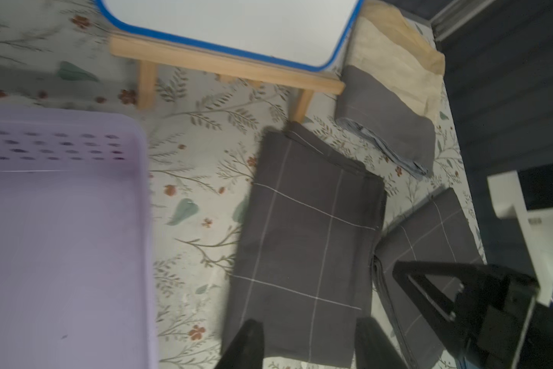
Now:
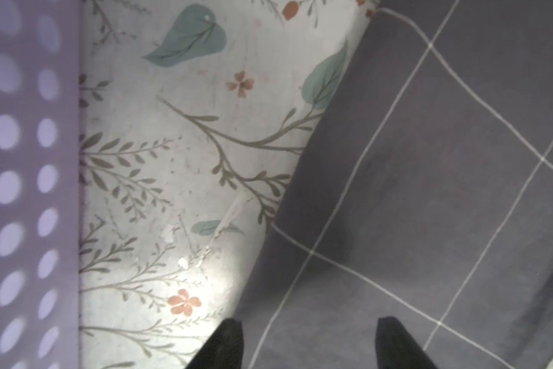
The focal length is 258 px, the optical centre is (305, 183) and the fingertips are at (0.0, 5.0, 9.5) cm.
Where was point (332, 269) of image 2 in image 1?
[262, 286]
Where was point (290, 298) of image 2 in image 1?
[248, 306]
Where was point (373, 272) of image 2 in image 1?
[280, 283]
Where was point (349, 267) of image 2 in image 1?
[270, 283]
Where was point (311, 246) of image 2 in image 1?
[251, 277]
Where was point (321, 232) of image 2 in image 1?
[254, 271]
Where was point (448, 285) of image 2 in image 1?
[314, 279]
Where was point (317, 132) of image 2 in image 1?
[242, 232]
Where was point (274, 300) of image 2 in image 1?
[241, 309]
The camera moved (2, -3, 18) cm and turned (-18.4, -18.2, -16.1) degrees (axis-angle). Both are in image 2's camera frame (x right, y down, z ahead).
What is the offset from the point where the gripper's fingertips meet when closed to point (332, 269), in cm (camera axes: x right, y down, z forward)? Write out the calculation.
Same point in image 1: (262, 286)
Lens distortion: small, but non-square pixels can throw off triangulation
Depth by eye ≈ 12.2 cm
Right of the camera ≈ 1.3 cm
Down from the camera ≈ 3.8 cm
From the fingertips = (right, down, depth) - fingertips = (1.3, 3.8, 12.2) - (0.0, 5.0, 9.5) = (1.3, -1.2, 2.7) cm
Is that point where the fingertips would close? no
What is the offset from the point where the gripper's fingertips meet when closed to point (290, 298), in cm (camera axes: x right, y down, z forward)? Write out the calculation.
Same point in image 1: (248, 306)
Lens distortion: small
Corrected for the turn = (248, 306) rotated by (18.4, 18.2, 16.1) degrees = (315, 206)
Disparity in y = 206 - 298 = -92 px
Pixels from centre = 206 - 183 = 23 px
Depth = (focal length * move down - pixels from centre * move ahead) / disparity = (258 * (-3) - 23 * 18) / (-92) = (-774 - 414) / (-92) = -1188 / (-92) = 12.9 cm
Right of the camera ≈ -0.7 cm
Down from the camera ≈ 5.4 cm
From the fingertips = (right, down, depth) - fingertips = (-0.7, 5.4, 12.9) - (0.0, 5.0, 9.5) = (-0.7, 0.4, 3.4) cm
Is that point where the fingertips would close? no
